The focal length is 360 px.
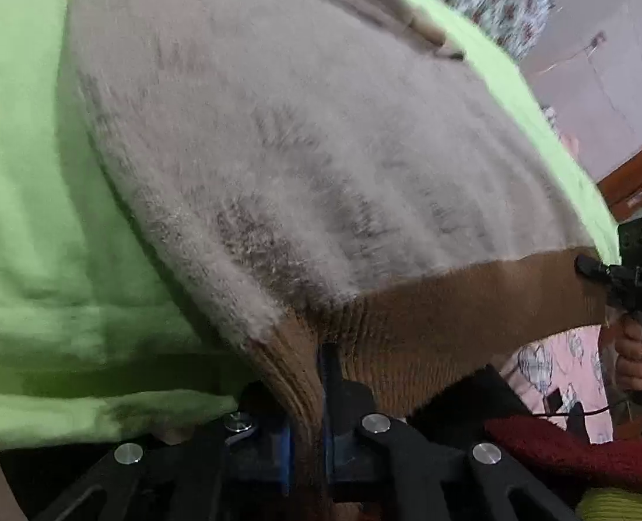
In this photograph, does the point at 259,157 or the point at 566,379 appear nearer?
the point at 259,157

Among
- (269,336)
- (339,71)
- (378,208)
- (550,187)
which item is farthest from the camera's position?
(550,187)

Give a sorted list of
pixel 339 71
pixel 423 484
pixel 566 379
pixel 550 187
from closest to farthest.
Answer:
pixel 423 484 → pixel 339 71 → pixel 550 187 → pixel 566 379

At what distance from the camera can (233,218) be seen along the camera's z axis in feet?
0.345

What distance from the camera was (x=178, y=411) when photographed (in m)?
0.104

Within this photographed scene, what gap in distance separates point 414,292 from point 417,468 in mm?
90

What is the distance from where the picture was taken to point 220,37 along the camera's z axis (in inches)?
5.49

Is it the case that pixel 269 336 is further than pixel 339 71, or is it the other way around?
pixel 339 71

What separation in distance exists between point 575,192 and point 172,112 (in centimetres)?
67.9

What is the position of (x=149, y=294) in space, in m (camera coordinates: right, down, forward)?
(-0.048, 0.009, 0.093)

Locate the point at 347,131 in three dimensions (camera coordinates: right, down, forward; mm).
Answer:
(13, -61, 164)

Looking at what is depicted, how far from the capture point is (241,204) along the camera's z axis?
4.28 inches

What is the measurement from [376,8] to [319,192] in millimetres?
312

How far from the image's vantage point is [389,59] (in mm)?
257

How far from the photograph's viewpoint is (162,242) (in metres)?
0.088

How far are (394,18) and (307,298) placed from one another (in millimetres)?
372

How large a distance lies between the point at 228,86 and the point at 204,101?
16mm

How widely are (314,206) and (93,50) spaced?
0.335 ft

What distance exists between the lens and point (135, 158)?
0.296 ft

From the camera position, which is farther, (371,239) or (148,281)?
(371,239)

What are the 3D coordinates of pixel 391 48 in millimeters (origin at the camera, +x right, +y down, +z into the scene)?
(65, -189, 279)

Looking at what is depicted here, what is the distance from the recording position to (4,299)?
6.5cm

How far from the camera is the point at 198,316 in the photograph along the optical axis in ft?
0.338
